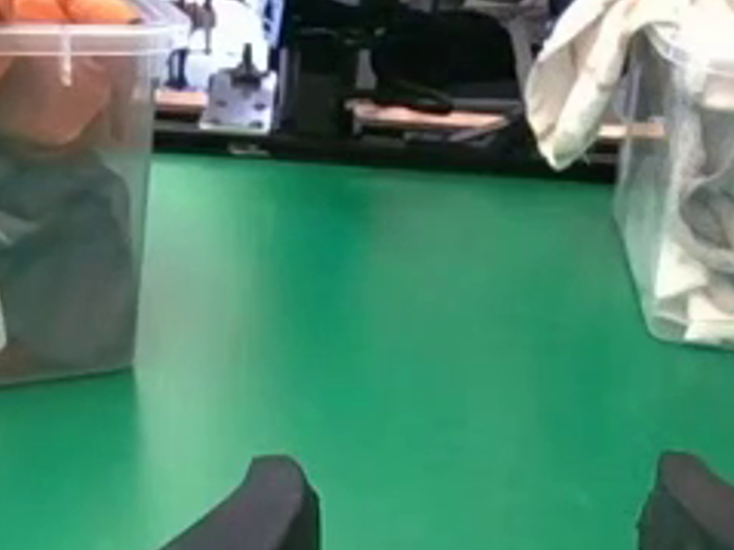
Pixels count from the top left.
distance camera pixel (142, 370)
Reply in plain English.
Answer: Around 43.8 cm.
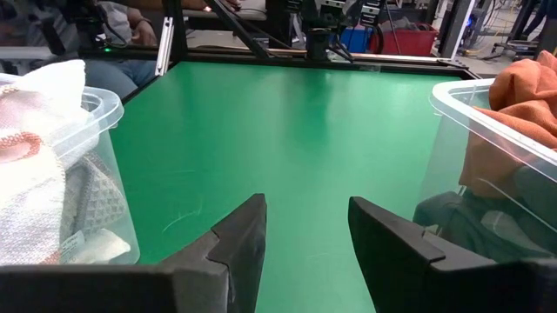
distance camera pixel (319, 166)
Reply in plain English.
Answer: Around 38.3 cm.
